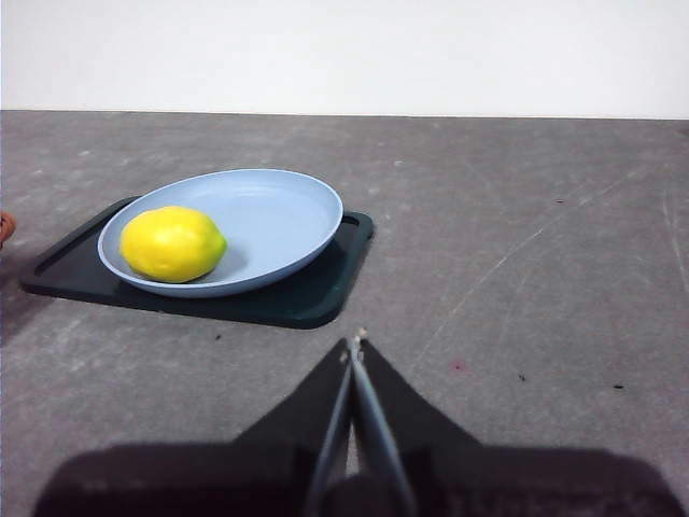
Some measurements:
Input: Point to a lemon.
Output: (172, 243)
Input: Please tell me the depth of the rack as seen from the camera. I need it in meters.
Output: not in view
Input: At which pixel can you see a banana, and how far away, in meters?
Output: not visible
